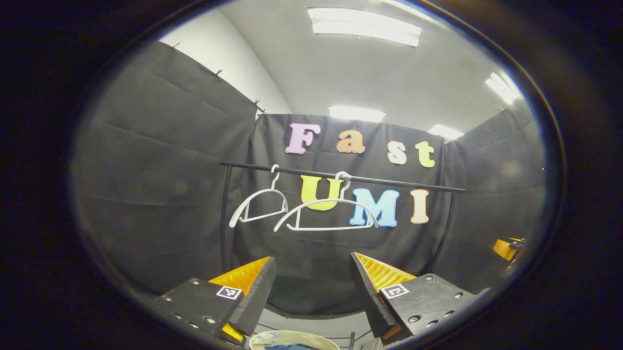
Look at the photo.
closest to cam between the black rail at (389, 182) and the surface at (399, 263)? The black rail at (389, 182)
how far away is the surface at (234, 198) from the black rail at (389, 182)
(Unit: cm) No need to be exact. About 110cm
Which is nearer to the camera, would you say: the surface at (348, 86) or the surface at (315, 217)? The surface at (315, 217)
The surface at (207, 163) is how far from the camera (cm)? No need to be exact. About 91cm
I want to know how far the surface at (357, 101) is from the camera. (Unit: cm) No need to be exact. About 273cm
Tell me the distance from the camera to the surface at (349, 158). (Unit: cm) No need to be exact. About 124cm
